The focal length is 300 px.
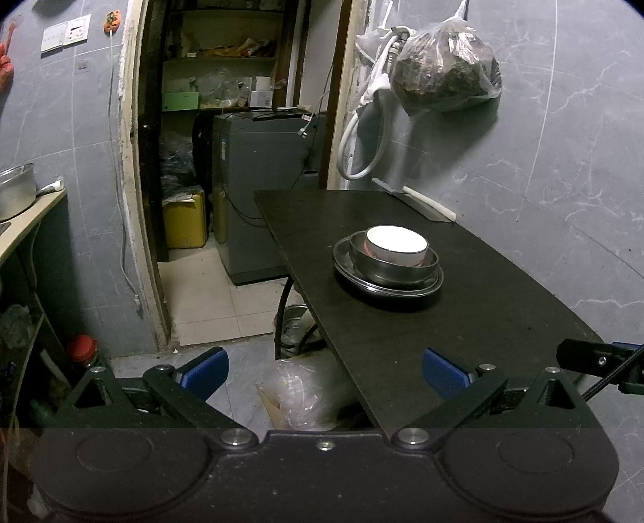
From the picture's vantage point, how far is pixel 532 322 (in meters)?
0.404

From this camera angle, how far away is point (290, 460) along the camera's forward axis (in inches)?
2.00

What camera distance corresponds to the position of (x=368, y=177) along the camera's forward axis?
3.480ft

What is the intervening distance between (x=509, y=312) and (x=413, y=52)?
0.607 metres

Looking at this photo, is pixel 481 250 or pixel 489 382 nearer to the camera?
pixel 489 382

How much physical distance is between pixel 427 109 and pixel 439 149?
0.458 feet

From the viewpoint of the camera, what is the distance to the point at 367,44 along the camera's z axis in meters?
0.763

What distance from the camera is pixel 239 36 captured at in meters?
1.512

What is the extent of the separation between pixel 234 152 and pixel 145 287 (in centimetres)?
68.0

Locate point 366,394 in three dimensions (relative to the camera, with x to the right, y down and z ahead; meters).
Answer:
(0.038, 0.114, 0.276)

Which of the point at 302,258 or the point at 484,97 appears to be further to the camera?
the point at 484,97

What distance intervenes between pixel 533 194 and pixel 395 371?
1.666 feet

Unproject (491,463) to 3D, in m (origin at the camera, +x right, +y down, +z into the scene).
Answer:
(0.032, 0.037, 0.044)

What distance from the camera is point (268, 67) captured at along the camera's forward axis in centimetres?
174.2

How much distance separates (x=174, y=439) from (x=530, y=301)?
1.882 feet

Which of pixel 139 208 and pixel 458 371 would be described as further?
pixel 139 208

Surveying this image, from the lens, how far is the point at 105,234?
2.648ft

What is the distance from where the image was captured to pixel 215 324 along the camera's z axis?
135.1 centimetres

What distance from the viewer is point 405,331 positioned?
35.9 cm

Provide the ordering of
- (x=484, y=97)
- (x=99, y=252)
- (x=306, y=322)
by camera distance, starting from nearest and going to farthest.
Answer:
(x=484, y=97), (x=99, y=252), (x=306, y=322)

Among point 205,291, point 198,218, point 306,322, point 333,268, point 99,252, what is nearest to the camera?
point 333,268

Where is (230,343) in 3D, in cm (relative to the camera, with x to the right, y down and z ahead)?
(-42.8, 29.7, 127.2)

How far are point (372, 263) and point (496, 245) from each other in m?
0.435
